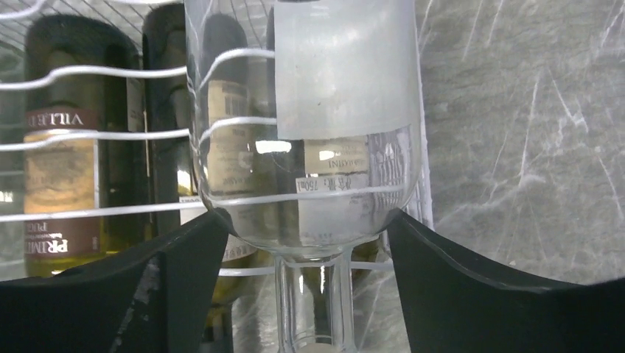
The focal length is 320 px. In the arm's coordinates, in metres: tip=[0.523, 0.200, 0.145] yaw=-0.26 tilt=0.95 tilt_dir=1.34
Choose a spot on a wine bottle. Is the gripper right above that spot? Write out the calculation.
Wine bottle: pixel (85, 174)
Going straight down, the gripper lands at: (305, 215)
Error right in the picture ≈ -0.157 m
Error up in the picture ≈ 0.025 m
Picture right, in the arm's axes = (cos(yaw), sin(yaw)) = (cos(-0.26), sin(-0.26)) = (0.966, -0.257)
Picture up, in the arm's axes = (-sin(yaw), cos(yaw)) = (0.257, 0.966)
Move = error right × picture right + error up × picture up = -0.157 × (0.966, -0.257) + 0.025 × (0.257, 0.966) = (-0.145, 0.064) m
Goal = tip + move = (0.523, 0.200) + (-0.145, 0.064) = (0.378, 0.264) m
Length of the move = √((-0.145)² + 0.064²) = 0.158 m
Lined up (within 0.02 m)? 0.158 ≥ 0.02, so no
